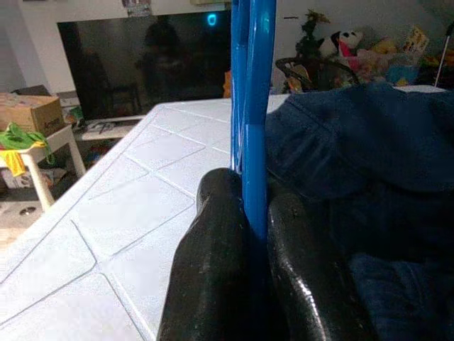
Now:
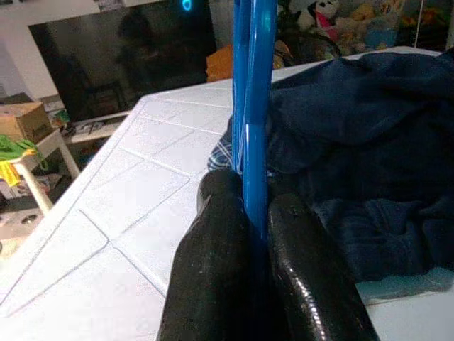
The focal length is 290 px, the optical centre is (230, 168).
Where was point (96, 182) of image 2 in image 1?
[96, 191]
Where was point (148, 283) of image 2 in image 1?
[133, 327]
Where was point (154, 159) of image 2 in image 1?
[160, 173]
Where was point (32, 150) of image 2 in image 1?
[42, 142]
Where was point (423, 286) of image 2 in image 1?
out of view
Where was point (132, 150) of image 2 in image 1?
[138, 161]
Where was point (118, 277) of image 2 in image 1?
[100, 310]
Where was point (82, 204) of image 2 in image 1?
[75, 214]
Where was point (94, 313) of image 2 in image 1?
out of view
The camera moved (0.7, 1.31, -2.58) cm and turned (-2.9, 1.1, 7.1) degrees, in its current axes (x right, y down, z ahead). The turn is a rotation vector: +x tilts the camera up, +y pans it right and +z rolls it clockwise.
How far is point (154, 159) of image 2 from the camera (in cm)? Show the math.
Same point in image 1: (160, 173)
Lens distortion: small
With the camera's turn undone = (160, 173) rotated by (2.9, -1.1, -7.1) degrees = (154, 167)
Disparity in y = 167 − 159 = 8 px, too small to triangulate
Depth ≈ 42.6 cm
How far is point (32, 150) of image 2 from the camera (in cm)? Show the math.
Same point in image 1: (42, 142)
Lens distortion: small
With the camera's turn undone = (42, 142) rotated by (2.9, -1.1, -7.1) degrees = (31, 151)
Disparity in x = 31 − 32 = -1 px, too small to triangulate
Depth ≈ 155.6 cm
